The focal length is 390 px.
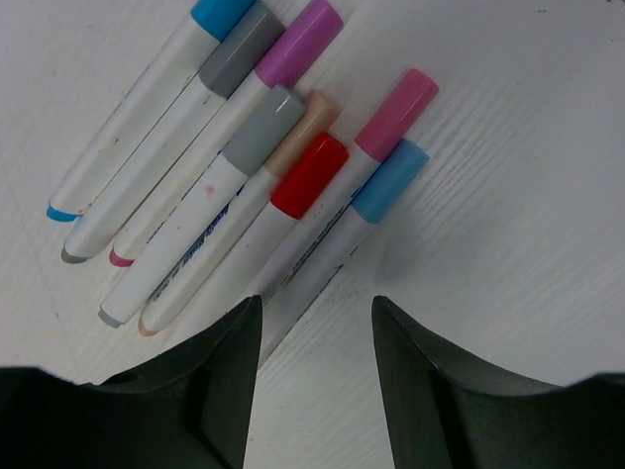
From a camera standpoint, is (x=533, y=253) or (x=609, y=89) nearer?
(x=609, y=89)

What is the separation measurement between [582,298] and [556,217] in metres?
0.04

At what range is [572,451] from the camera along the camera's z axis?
3.8 centimetres

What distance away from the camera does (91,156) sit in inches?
5.91

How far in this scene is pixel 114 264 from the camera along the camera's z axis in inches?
6.37

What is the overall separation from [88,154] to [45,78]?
30 millimetres

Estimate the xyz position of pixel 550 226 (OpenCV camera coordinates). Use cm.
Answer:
(9.2, -0.3, 14.8)

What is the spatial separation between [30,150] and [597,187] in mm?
218

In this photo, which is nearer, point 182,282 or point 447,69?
point 447,69

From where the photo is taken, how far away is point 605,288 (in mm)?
155

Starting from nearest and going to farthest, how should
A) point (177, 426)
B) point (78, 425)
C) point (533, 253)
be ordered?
point (78, 425) < point (177, 426) < point (533, 253)

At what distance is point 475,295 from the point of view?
0.16 meters

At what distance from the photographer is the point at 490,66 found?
130mm

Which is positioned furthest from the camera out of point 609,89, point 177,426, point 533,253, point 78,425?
point 533,253

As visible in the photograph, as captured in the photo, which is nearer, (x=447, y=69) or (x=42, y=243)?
(x=447, y=69)

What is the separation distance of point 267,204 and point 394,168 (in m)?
0.05

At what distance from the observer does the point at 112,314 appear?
0.17 metres

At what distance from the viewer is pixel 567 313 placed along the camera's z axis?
0.525 feet

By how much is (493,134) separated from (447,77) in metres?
0.03

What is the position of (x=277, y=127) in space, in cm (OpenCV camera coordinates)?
(-1.2, -3.7, 13.6)

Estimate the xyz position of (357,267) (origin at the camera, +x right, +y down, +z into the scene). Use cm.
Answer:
(1.8, 1.4, 16.0)

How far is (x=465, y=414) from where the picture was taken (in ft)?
0.20

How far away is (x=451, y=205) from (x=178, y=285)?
4.52 inches
